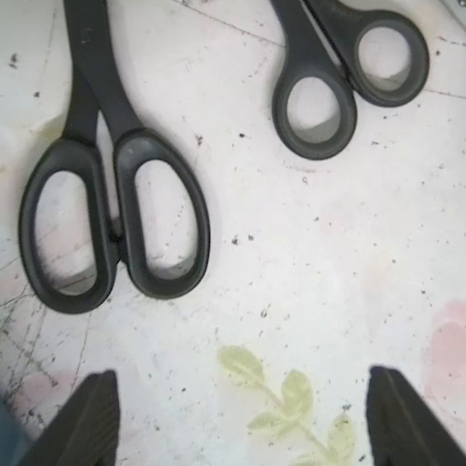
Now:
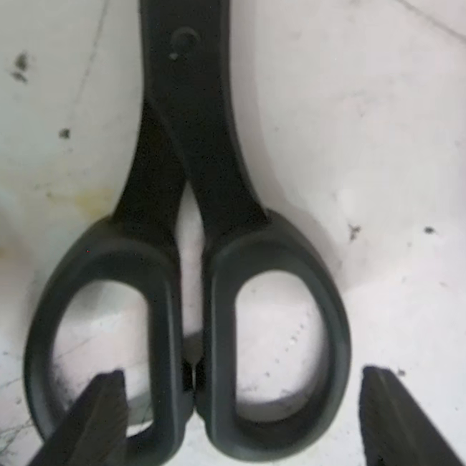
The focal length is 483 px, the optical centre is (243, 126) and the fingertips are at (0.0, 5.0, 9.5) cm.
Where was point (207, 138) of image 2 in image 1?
[108, 84]
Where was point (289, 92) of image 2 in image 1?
[149, 61]
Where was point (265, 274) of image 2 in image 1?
[150, 163]
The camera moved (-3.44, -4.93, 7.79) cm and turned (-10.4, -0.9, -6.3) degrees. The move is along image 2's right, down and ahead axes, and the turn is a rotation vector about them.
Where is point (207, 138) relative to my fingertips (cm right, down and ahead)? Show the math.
In image 1: (108, 84)
Lens distortion: small
Corrected for the turn = (108, 84) rotated by (10.4, 0.9, 6.3) degrees = (122, -21)
Shift in y = -21 - 138 = -159 px
Pixels from centre = -21 - 126 = -147 px
Depth = (focal length × move down - pixels from centre × move ahead) / shift = (483 × (-4.93) - (-147) × 7.79) / (-159) = (-2381.19 - (-1145.13)) / (-159) = -1236.06 / (-159) = 7.8 cm
Right of the camera = (x - centre x) × depth / focal length = (207 - 243) × 7.8 / 483 = -0.6 cm
Down from the camera = (y - centre y) × depth / focal length = (138 - 126) × 7.8 / 483 = 0.2 cm
From the fingertips = (right, down, depth) - fingertips = (-0.6, 0.2, 7.8) - (0.0, 5.0, 9.5) = (-0.6, -4.8, -1.7) cm
Between the fingers? no
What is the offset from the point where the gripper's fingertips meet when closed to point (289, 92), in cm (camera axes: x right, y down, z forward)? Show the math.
In image 1: (149, 61)
Lens distortion: small
Corrected for the turn = (149, 61) rotated by (10.4, 0.9, 6.3) degrees = (166, -41)
Shift in y = -41 - 92 = -133 px
Pixels from centre = -41 - 126 = -167 px
Depth = (focal length × move down - pixels from centre × move ahead) / shift = (483 × (-4.93) - (-167) × 7.79) / (-133) = (-2381.19 - (-1300.93)) / (-133) = -1080.26 / (-133) = 8.1 cm
Right of the camera = (x - centre x) × depth / focal length = (289 - 243) × 8.1 / 483 = 0.8 cm
Down from the camera = (y - centre y) × depth / focal length = (92 - 126) × 8.1 / 483 = -0.6 cm
From the fingertips = (right, down, depth) - fingertips = (0.8, -0.6, 8.1) - (0.0, 5.0, 9.5) = (0.8, -5.6, -1.4) cm
Between the fingers? no
